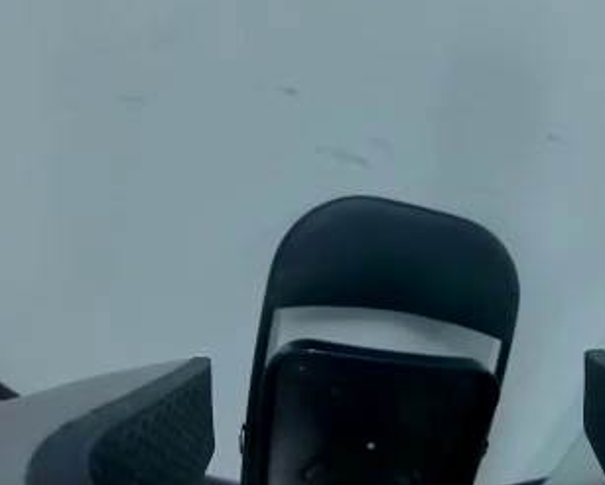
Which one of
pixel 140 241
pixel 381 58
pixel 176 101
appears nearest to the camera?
pixel 381 58

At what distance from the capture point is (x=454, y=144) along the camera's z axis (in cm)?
44.0

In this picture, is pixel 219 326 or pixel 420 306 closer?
pixel 420 306

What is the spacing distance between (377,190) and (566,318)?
21.15 inches

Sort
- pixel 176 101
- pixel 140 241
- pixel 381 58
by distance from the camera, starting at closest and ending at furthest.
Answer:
pixel 381 58
pixel 176 101
pixel 140 241

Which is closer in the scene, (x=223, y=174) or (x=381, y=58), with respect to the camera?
(x=381, y=58)

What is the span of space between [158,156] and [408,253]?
45.9cm

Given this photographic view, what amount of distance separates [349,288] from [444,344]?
0.256 meters

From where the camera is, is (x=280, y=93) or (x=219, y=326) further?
(x=219, y=326)

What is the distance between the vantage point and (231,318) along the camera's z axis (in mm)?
590

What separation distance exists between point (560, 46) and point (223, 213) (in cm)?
69.8

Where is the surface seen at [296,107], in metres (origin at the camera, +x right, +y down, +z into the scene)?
(-0.017, -0.216, 0.464)

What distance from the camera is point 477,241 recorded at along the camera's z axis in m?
0.448

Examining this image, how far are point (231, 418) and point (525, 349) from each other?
2.274ft

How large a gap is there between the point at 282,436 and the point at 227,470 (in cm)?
40.5

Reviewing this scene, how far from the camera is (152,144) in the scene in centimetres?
51.7

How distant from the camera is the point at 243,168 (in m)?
0.505

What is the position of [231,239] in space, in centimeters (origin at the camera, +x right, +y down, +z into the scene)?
(-12.4, -0.5, 54.3)

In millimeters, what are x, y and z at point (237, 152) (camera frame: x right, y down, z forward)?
(-111, -145, 499)

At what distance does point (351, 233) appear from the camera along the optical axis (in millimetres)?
464

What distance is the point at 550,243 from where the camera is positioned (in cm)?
45.7

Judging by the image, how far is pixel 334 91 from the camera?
44.8 cm

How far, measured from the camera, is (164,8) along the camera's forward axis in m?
0.448
